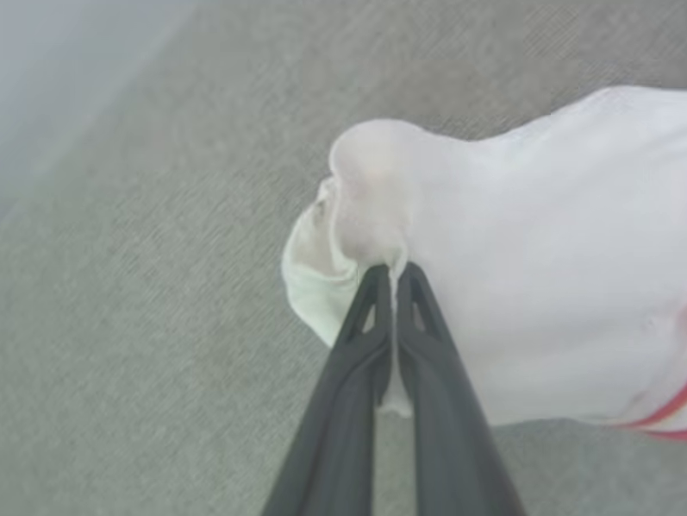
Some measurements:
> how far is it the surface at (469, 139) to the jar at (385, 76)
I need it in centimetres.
Not found
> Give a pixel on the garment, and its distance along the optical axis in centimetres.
(551, 252), 13.4 cm
